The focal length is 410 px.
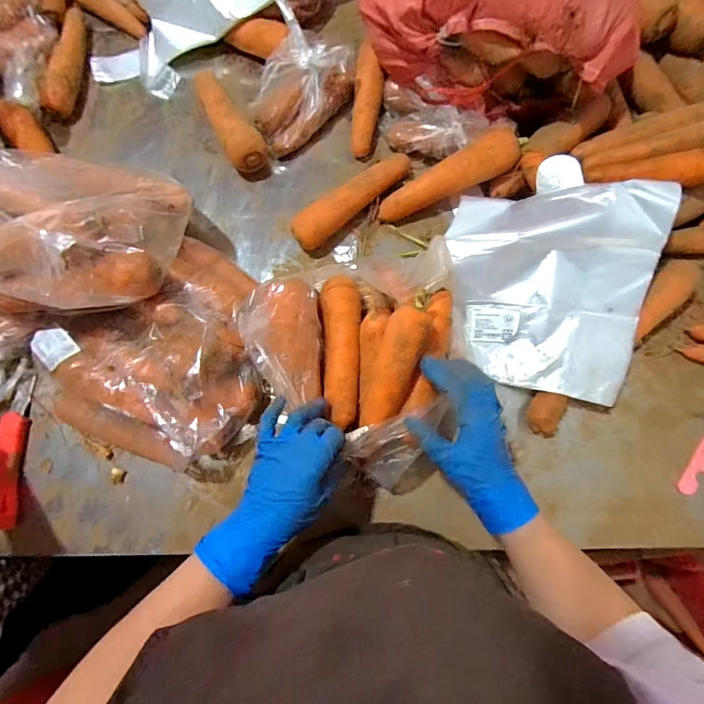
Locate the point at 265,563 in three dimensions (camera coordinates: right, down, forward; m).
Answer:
(-0.073, 0.179, 0.344)

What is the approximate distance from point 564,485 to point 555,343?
174 mm

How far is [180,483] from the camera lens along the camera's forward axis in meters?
0.500

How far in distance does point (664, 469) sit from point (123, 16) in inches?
40.02

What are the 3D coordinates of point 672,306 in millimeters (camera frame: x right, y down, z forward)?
(422, -60, 535)

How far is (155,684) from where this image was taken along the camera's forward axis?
203 millimetres

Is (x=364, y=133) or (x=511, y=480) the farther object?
(x=364, y=133)

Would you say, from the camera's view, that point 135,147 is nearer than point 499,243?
No

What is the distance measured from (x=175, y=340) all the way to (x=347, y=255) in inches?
10.08

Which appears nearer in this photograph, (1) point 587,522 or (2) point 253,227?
(1) point 587,522

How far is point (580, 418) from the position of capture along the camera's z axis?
522mm

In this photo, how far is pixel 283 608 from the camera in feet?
0.799

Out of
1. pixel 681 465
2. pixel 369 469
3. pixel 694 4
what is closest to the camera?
pixel 369 469

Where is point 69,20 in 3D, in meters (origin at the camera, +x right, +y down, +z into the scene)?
(-0.436, -0.511, 0.628)

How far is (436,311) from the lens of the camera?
45.6 cm

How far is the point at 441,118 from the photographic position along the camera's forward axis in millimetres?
561

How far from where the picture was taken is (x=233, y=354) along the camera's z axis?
1.561 feet

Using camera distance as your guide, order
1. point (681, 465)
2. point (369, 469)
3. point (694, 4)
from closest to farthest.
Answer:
point (369, 469)
point (681, 465)
point (694, 4)

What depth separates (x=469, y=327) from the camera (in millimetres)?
535

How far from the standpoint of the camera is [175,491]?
503 millimetres

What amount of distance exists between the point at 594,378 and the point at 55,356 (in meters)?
0.635

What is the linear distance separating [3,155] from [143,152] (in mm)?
167

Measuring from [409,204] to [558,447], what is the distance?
373 millimetres
